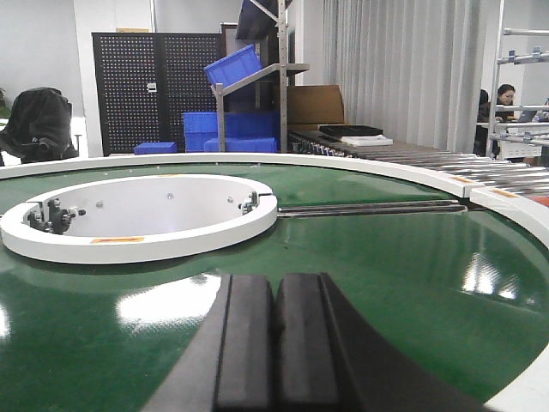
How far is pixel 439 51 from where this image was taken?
2.541 meters

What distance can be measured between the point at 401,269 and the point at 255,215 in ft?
0.981

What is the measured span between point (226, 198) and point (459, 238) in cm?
64.5

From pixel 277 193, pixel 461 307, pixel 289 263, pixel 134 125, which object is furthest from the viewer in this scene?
pixel 134 125

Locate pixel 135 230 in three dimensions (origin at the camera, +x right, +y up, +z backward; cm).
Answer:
(-40.5, -11.2, -124.9)

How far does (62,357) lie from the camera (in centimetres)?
44.7

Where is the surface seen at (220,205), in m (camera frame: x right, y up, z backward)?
(-0.153, -0.038, -1.237)

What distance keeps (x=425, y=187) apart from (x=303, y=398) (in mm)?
1262

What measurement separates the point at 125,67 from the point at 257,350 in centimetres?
481.0

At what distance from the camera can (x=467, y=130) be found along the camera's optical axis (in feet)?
7.807

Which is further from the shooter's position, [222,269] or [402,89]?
[402,89]

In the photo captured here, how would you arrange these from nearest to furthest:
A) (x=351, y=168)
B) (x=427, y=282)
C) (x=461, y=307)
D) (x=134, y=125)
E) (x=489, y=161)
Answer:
1. (x=461, y=307)
2. (x=427, y=282)
3. (x=351, y=168)
4. (x=489, y=161)
5. (x=134, y=125)

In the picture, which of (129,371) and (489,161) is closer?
(129,371)

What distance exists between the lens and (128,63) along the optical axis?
14.578ft

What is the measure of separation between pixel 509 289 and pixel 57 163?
5.049ft

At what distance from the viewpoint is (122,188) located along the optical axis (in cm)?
122.6

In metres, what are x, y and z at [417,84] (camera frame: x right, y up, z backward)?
(0.946, 0.711, -2.804)

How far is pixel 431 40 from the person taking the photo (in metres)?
2.632

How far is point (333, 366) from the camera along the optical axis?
0.086 m

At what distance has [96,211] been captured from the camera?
116.6 centimetres

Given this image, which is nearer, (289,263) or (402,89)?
(289,263)

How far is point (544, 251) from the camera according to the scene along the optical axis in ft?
2.362
